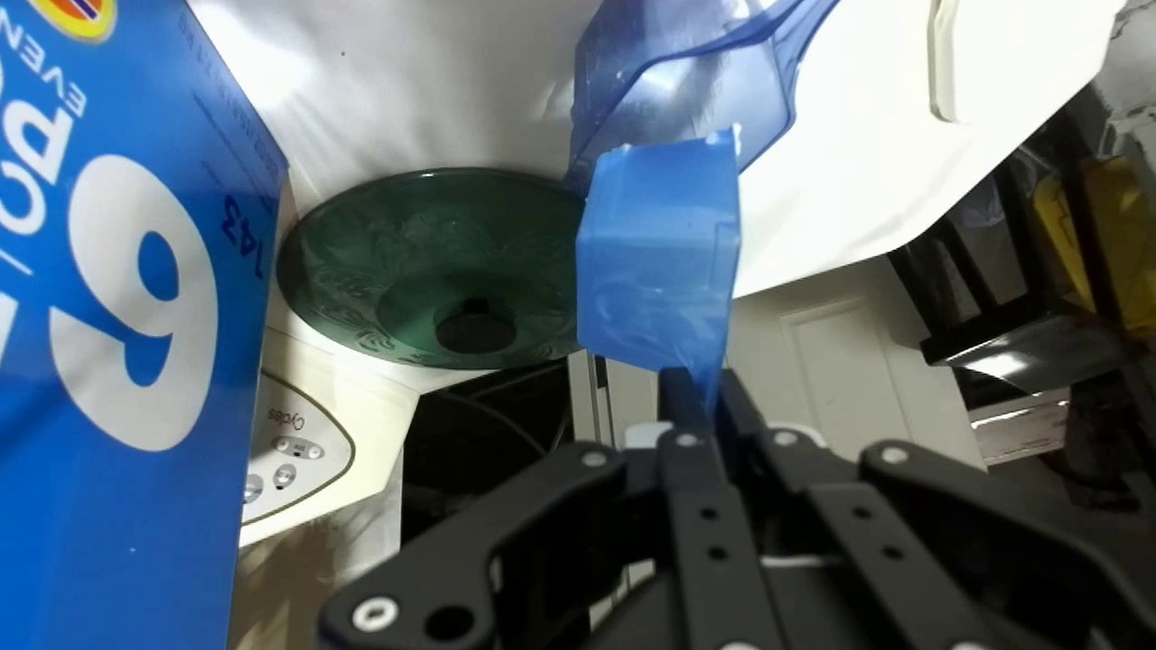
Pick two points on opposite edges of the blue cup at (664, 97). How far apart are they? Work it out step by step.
Actual size ≈ 8.0 cm
Edge pixels: (574, 97), (794, 97)
Apparent size = 794 − 574 = 220 px
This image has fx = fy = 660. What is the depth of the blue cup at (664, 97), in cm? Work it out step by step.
Depth = focal length × actual size ÷ apparent size = 660 × 8.0 ÷ 220 = 24.0 cm
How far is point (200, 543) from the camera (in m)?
0.212
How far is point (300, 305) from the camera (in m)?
0.430
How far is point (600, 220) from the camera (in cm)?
16.6
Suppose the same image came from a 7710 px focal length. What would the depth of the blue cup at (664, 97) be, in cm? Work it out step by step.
Depth = focal length × actual size ÷ apparent size = 7710 × 8.0 ÷ 220 = 280.4 cm
